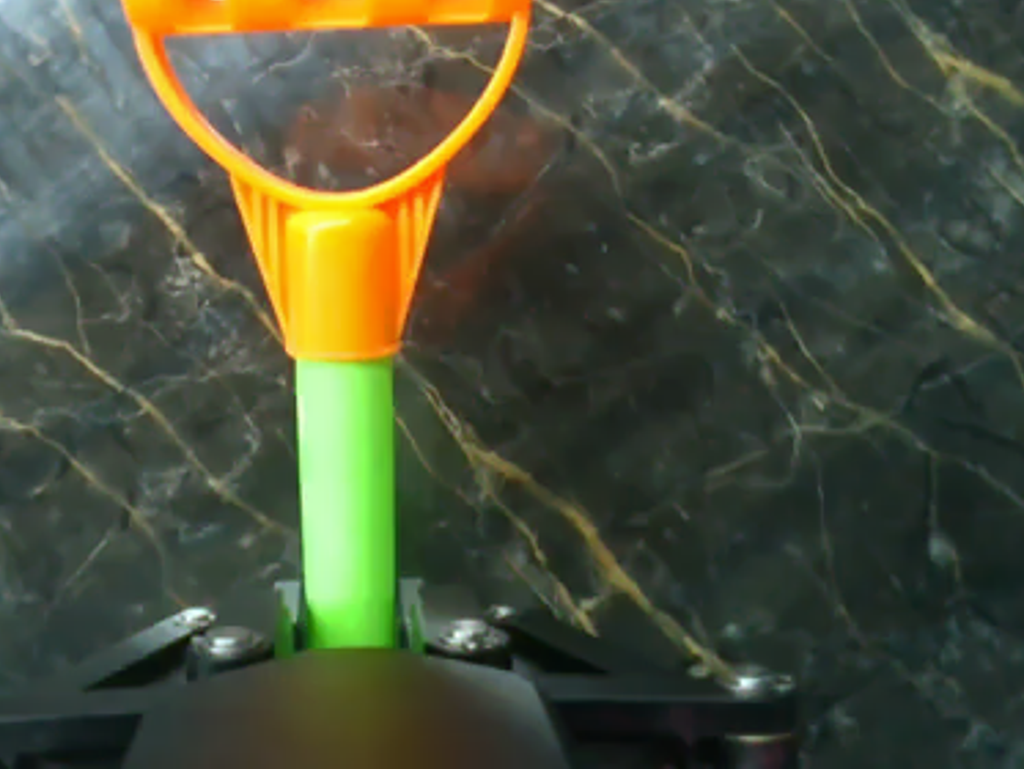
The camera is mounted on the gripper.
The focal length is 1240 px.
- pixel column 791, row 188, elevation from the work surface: 0 mm.
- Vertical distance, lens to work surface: 309 mm.
